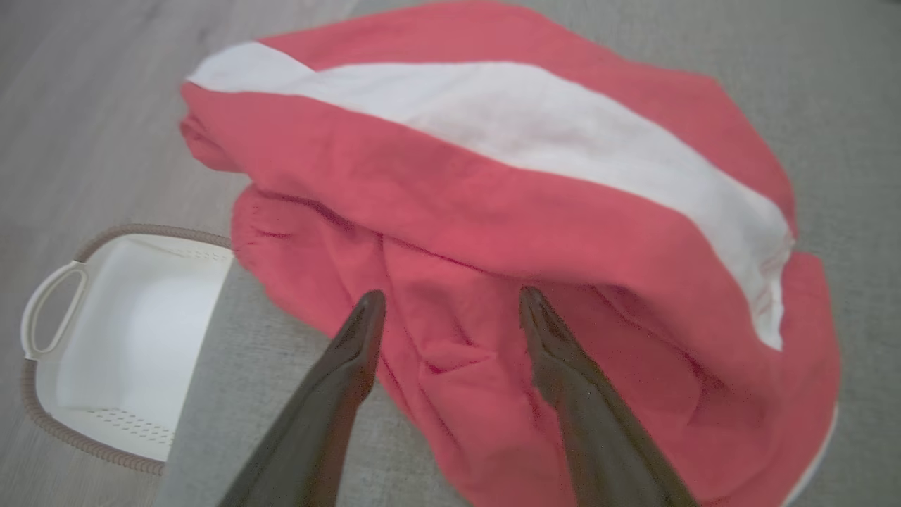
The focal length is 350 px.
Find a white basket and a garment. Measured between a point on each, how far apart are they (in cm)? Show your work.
White basket: pixel (114, 368), depth ~ 38.8 cm
Garment: pixel (476, 159), depth ~ 11.9 cm
Difference in the image plane ~ 43.5 cm
Depth difference = 38.8 - 11.9 = 26.9 cm
Distance = sqrt(difference in the image plane**2 + depth difference**2) = sqrt(43.5**2 + 26.9**2) = 51.1 cm
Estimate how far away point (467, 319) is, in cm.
12.0
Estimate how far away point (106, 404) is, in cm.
37.2
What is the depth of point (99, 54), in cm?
73.0
